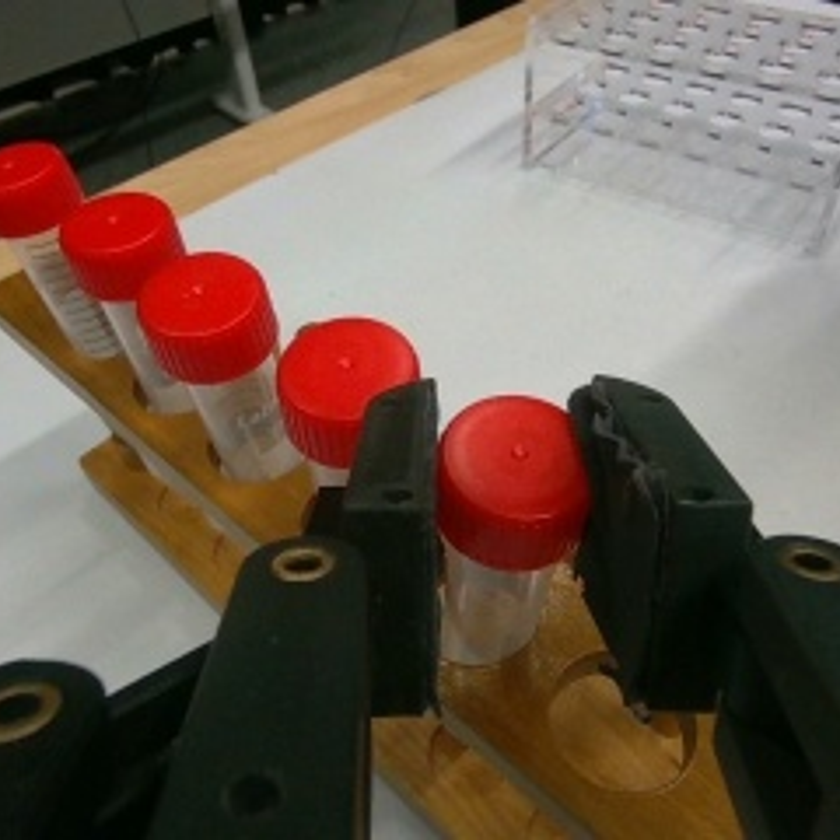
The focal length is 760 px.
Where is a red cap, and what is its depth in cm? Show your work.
Location: (516, 484)
Endpoints: (512, 397), (512, 568)
Size in the image = 568 − 397 = 171 px
Actual size ≈ 1.9 cm
Depth = focal length × actual size / size in the image = 760 × 1.9 / 171 = 8.4 cm
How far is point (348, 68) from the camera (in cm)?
201.0
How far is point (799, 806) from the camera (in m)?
0.063
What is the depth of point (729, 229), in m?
0.356
